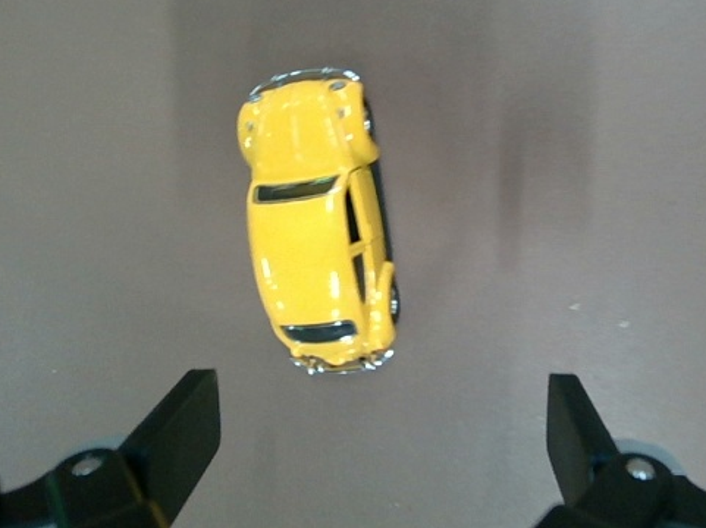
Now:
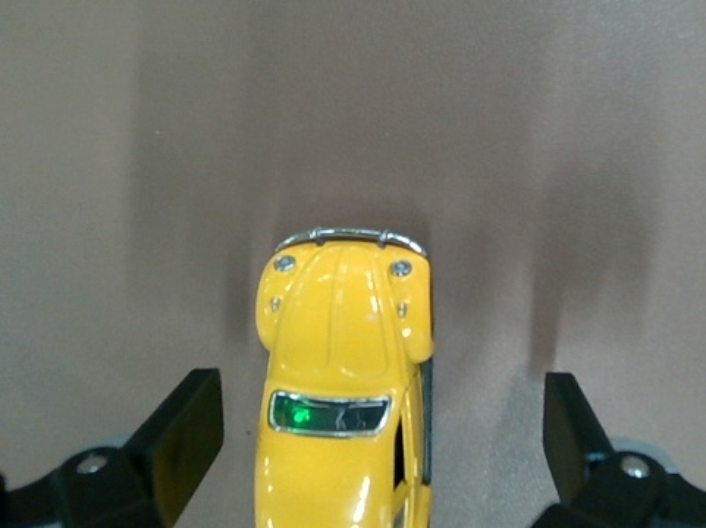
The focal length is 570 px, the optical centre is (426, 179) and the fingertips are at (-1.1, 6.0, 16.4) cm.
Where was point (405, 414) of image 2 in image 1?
[354, 189]
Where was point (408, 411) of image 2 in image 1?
[357, 189]
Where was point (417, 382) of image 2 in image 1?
[367, 177]
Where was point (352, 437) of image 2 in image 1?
[310, 199]
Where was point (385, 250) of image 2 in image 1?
[328, 79]
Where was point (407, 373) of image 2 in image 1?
[351, 159]
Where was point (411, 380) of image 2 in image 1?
[357, 168]
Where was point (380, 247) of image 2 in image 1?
[325, 79]
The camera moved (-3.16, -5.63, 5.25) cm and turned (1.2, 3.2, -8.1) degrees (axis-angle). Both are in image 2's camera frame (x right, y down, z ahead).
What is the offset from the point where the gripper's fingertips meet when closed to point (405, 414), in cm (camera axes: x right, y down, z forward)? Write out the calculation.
In image 1: (354, 189)
Lens distortion: small
Corrected for the turn = (354, 189) rotated by (-1.2, -3.2, 8.1) degrees = (320, 188)
Disparity in y = 188 - 414 = -226 px
Pixels from centre = 188 - 179 = 9 px
Depth = (focal length · move down - pixels from centre · move ahead) / disparity = (570 · (-5.63) - 9 · 5.25) / (-226) = (-3209.1 - 47.25) / (-226) = -3256.35 / (-226) = 14.4 cm
Right of the camera = (x - centre x) · depth / focal length = (405 - 426) · 14.4 / 570 = -0.5 cm
Down from the camera = (y - centre y) · depth / focal length = (414 - 179) · 14.4 / 570 = 5.9 cm
Offset = (right, down, depth) - fingertips = (-0.5, 5.9, 14.4) - (-1.1, 6.0, 16.4) = (0.6, -0.1, -2.0) cm
Between the fingers? yes
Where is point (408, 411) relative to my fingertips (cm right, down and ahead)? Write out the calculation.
In image 1: (357, 189)
Lens distortion: small
Corrected for the turn = (357, 189) rotated by (-1.2, -3.2, 8.1) degrees = (323, 189)
Disparity in y = 189 - 411 = -222 px
Pixels from centre = 189 - 179 = 10 px
Depth = (focal length · move down - pixels from centre · move ahead) / disparity = (570 · (-5.63) - 10 · 5.25) / (-222) = (-3209.1 - 52.5) / (-222) = -3261.6 / (-222) = 14.7 cm
Right of the camera = (x - centre x) · depth / focal length = (408 - 426) · 14.7 / 570 = -0.5 cm
Down from the camera = (y - centre y) · depth / focal length = (411 - 179) · 14.7 / 570 = 6.0 cm
Offset = (right, down, depth) - fingertips = (-0.5, 6.0, 14.7) - (-1.1, 6.0, 16.4) = (0.6, 0.0, -1.7) cm
Between the fingers? yes
